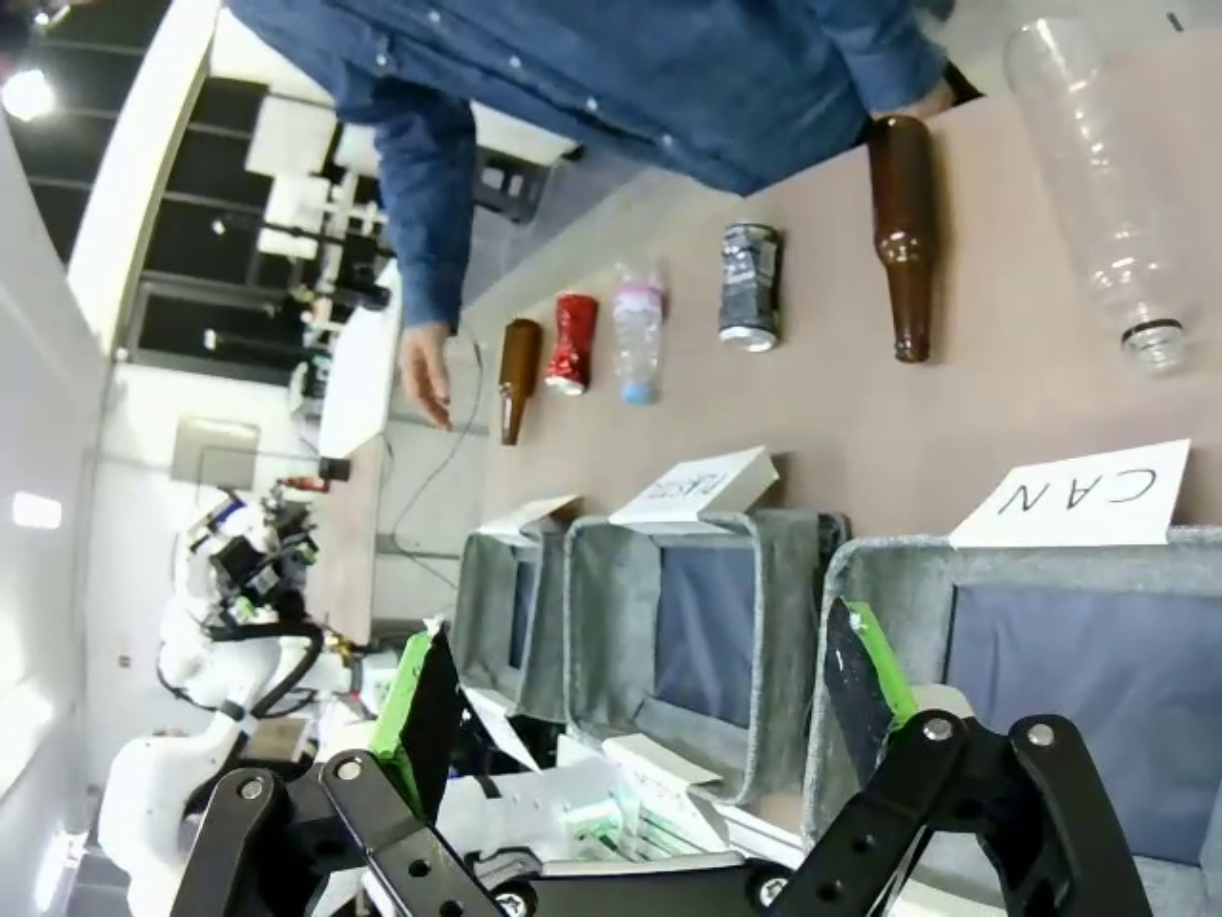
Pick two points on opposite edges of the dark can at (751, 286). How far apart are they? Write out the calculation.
Physical size: about 5.1 cm
Edges: (721, 285), (777, 287)
Size in the image = sqrt((777 - 721)^2 + (287 - 285)^2) = 56 px
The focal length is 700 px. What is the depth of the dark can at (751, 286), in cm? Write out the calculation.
Depth = focal length * physical size / size in the image = 700 * 5.1 / 56 = 63.7 cm
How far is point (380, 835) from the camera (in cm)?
8.4
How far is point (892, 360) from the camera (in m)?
0.501
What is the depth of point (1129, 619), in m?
0.303
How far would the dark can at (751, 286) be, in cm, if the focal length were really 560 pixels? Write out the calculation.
Depth = focal length * physical size / size in the image = 560 * 5.1 / 56 = 51.0 cm
